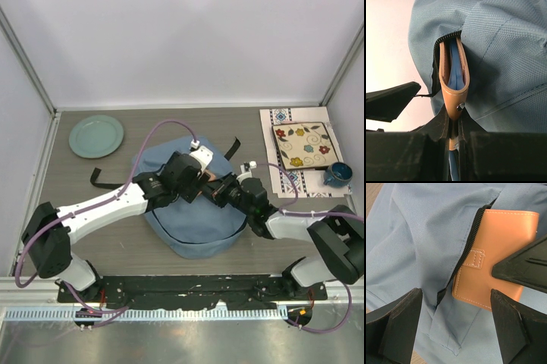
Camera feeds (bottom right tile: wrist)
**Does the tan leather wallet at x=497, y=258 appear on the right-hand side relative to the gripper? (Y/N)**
Y

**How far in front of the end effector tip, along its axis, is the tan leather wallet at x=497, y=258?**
26 millimeters

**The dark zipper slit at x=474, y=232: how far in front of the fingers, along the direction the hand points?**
51 millimeters

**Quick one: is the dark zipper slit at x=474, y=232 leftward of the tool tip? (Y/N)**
N

